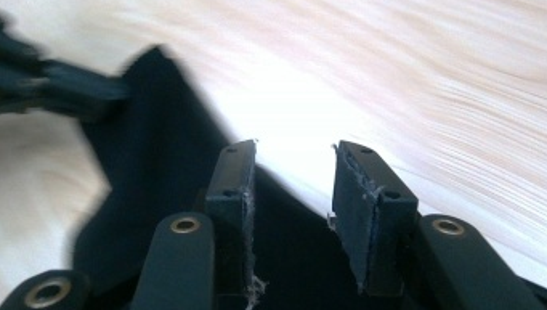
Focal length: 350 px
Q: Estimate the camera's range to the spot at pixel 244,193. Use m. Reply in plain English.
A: Relative to the camera, the spot at pixel 244,193 sits at a depth of 0.075 m.
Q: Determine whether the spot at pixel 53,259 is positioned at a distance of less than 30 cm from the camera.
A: yes
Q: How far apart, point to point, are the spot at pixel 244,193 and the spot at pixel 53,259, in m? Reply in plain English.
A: The spot at pixel 244,193 and the spot at pixel 53,259 sit about 0.153 m from each other.
